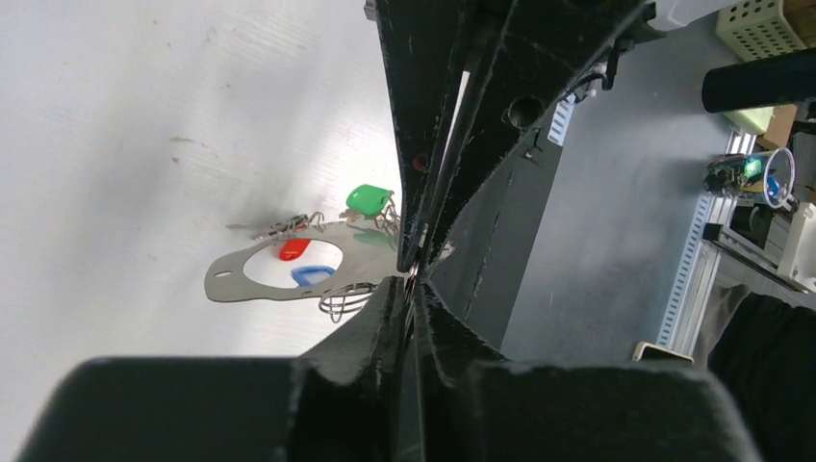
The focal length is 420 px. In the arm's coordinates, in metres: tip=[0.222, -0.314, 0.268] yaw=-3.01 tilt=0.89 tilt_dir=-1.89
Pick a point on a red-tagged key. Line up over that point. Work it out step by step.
Red-tagged key: pixel (295, 245)
Going straight down, the gripper lands at: (278, 230)
Error right in the picture ≈ 0.014 m
Error up in the picture ≈ -0.015 m
Picture right, in the arm's axes = (cos(yaw), sin(yaw)) = (cos(-3.01), sin(-3.01)) = (-0.991, -0.131)
Picture up, in the arm's axes = (-sin(yaw), cos(yaw)) = (0.131, -0.991)
Move = error right × picture right + error up × picture up = 0.014 × (-0.991, -0.131) + (-0.015) × (0.131, -0.991) = (-0.016, 0.013) m
Goal = tip + move = (0.222, -0.314) + (-0.016, 0.013) = (0.206, -0.301) m
Distance to move = √((-0.016)² + 0.013²) = 0.021 m
Lined up to begin with (within 0.02 m)? 0.021 ≥ 0.02, so no
